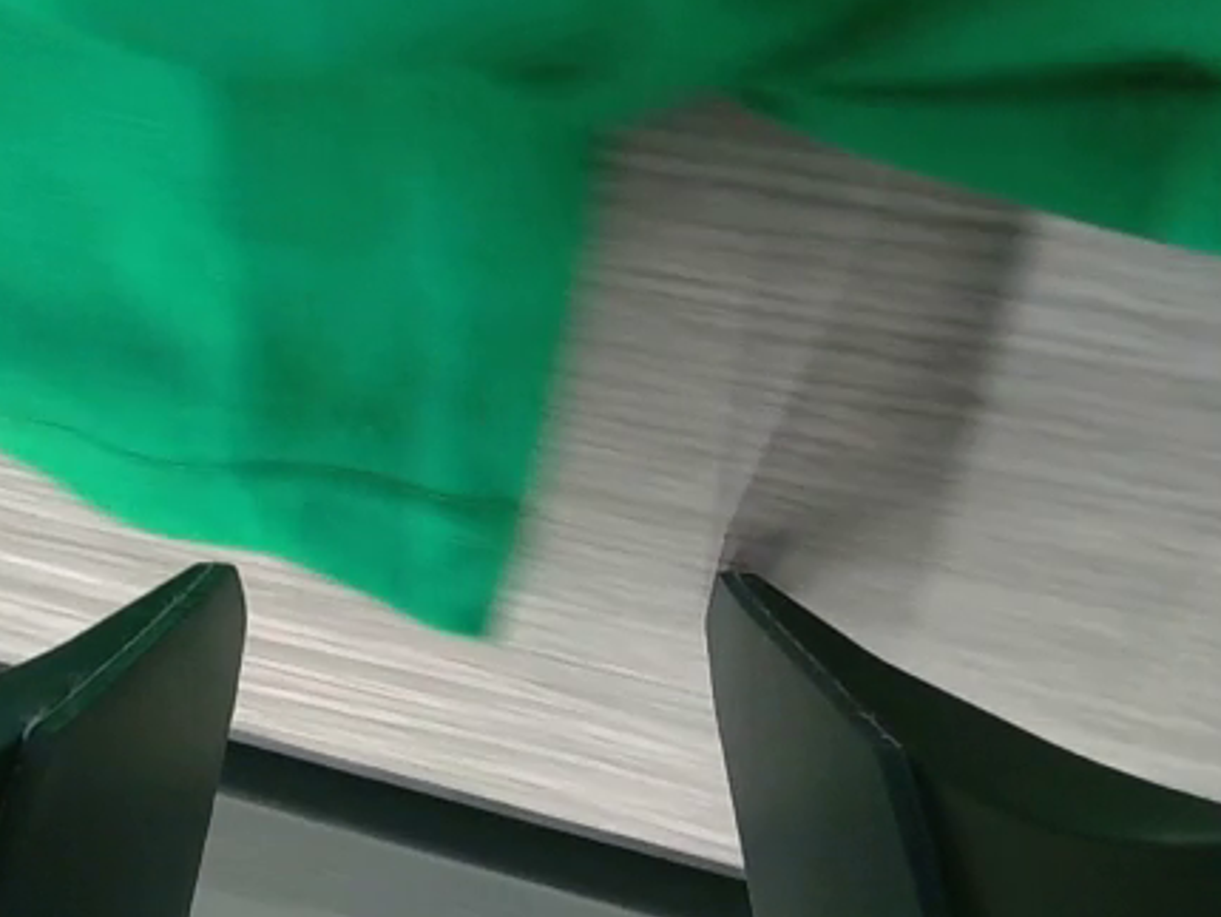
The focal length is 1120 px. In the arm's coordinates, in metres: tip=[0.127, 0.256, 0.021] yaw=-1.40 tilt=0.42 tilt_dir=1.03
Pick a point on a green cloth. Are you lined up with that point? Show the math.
Green cloth: at (154, 129)
Going straight down, the gripper lands at: (496, 552)
Error right in the picture ≈ -0.043 m
Error up in the picture ≈ 0.058 m
Picture right, in the arm's axes = (cos(yaw), sin(yaw)) = (cos(-1.40), sin(-1.40)) = (0.170, -0.985)
Picture up, in the arm's axes = (-sin(yaw), cos(yaw)) = (0.985, 0.170)
Move = error right * picture right + error up * picture up = -0.043 * (0.170, -0.985) + 0.058 * (0.985, 0.170) = (0.050, 0.052) m
Goal = tip + move = (0.127, 0.256) + (0.050, 0.052) = (0.177, 0.308) m
Distance to move = sqrt(0.050^2 + 0.052^2) = 0.072 m
Lined up (within 0.02 m)? 0.072 >= 0.02, so no
